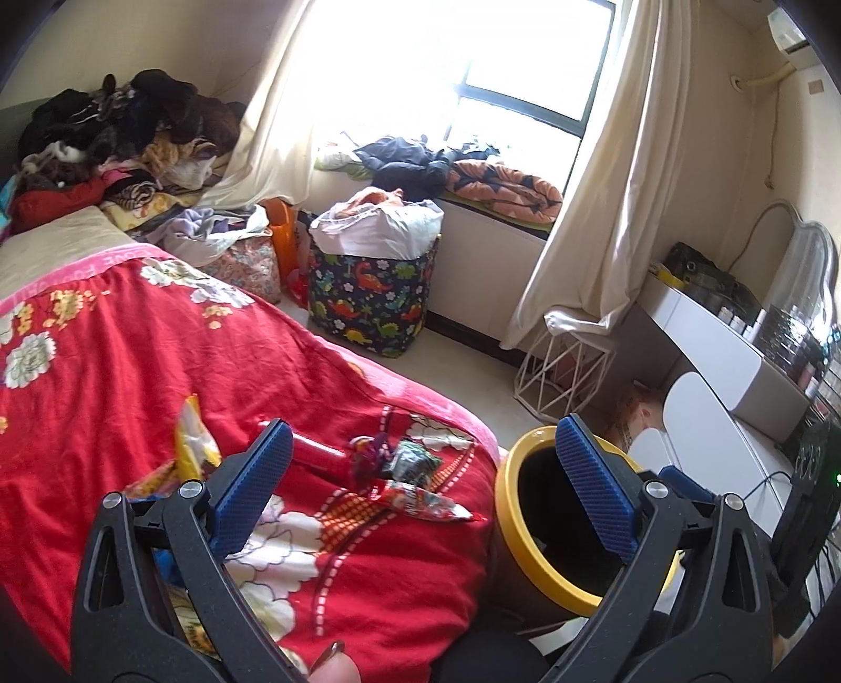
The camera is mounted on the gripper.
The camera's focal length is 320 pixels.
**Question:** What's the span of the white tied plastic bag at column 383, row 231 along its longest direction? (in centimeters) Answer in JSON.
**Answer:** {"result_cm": 50.7}

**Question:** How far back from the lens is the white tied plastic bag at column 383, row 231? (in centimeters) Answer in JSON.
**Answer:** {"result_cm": 109.3}

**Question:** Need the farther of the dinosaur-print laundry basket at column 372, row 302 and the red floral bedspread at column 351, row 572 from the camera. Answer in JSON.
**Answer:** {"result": "dinosaur-print laundry basket"}

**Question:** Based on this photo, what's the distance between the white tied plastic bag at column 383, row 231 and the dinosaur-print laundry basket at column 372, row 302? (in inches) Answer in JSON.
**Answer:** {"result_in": 10.9}

